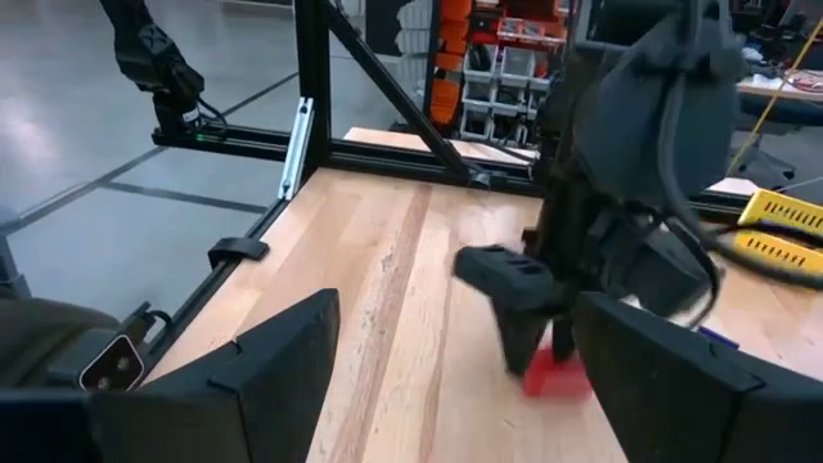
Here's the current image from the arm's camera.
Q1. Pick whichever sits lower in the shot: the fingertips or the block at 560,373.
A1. In the shot, the block at 560,373 appears lower than the fingertips.

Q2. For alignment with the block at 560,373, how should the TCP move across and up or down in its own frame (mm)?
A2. The gripper should go 106 mm to the right and 164 mm down.

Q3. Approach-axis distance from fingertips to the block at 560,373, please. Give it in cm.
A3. It's 17.4 cm.

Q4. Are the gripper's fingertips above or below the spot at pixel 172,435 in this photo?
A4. The gripper's fingertips appear above the spot at pixel 172,435 in the photo.

